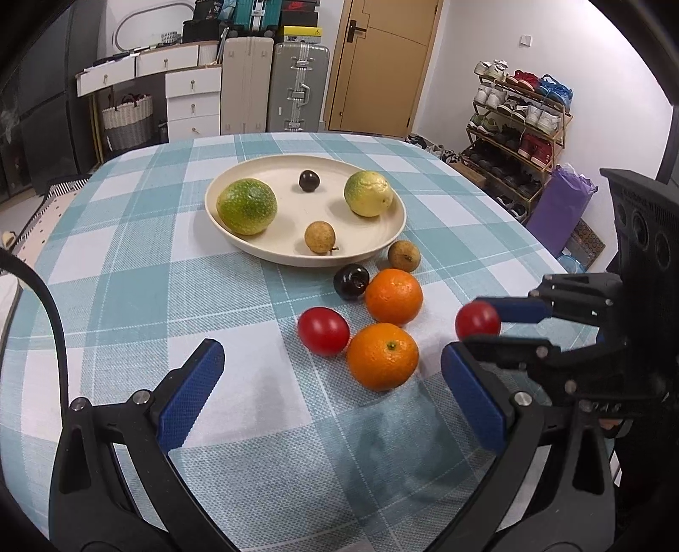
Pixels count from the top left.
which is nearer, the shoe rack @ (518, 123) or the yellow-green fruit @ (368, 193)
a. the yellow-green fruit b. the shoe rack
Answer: a
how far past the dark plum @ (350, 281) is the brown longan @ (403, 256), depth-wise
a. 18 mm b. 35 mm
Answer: b
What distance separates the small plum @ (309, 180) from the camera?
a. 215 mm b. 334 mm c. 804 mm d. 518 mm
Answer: b
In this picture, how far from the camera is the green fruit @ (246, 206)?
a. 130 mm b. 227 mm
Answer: b
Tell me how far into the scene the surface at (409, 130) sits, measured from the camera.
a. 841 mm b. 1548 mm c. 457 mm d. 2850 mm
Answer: d
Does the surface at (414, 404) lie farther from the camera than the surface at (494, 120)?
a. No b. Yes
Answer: a
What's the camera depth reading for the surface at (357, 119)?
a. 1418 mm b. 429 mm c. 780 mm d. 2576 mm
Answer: d
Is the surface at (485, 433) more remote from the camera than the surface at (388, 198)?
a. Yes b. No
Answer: b
